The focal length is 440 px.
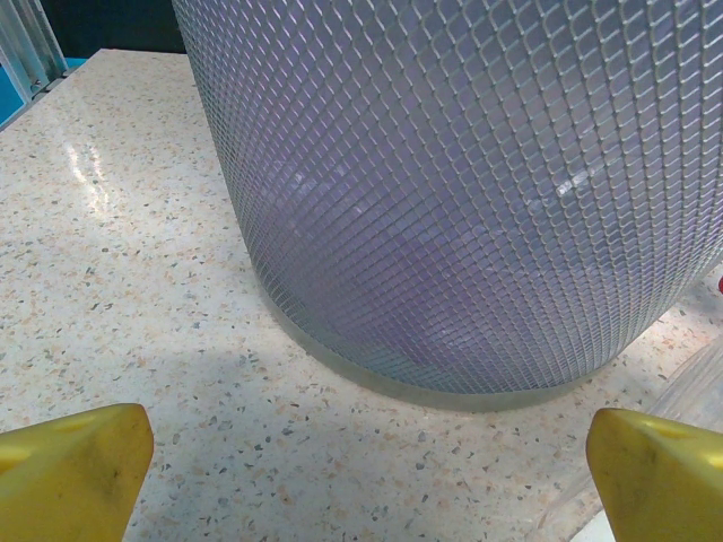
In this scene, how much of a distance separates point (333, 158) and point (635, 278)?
0.085 m

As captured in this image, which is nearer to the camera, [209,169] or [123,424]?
[123,424]

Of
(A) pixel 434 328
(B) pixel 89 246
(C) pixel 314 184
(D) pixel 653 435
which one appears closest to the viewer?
(D) pixel 653 435

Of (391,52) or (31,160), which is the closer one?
(391,52)

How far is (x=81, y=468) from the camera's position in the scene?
73 millimetres

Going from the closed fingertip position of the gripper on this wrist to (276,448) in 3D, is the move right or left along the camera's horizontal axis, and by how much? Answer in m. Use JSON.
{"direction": "left", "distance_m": 0.034}

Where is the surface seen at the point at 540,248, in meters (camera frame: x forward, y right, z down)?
(0.106, 0.043, -0.005)

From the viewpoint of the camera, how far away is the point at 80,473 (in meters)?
0.073

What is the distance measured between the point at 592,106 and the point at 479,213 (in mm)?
33

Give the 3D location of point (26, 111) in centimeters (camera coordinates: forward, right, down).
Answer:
(34.9, -26.9, -12.8)

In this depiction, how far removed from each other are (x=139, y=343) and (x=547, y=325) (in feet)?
0.562

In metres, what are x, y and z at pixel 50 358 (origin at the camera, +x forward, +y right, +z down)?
(0.191, -0.137, 0.039)

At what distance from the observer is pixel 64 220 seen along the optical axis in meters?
0.252

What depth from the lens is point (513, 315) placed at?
12.9cm

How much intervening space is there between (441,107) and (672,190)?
5.0 centimetres

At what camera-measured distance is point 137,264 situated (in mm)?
231

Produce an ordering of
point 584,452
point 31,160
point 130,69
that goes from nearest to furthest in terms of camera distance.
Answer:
point 584,452 < point 31,160 < point 130,69

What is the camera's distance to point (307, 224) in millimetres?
129

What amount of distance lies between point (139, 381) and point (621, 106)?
7.63 inches

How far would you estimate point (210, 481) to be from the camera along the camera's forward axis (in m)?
0.160

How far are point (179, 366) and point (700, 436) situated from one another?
182 millimetres

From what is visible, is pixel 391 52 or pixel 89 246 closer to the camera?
pixel 391 52

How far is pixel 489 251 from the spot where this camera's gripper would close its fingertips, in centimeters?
5.3

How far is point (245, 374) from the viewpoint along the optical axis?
191 mm

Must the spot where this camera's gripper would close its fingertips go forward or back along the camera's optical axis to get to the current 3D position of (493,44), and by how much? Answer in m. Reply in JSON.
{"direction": "back", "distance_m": 0.020}

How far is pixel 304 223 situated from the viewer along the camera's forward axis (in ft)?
0.423

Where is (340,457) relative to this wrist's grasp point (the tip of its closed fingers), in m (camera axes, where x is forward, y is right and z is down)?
(0.075, -0.009, 0.038)
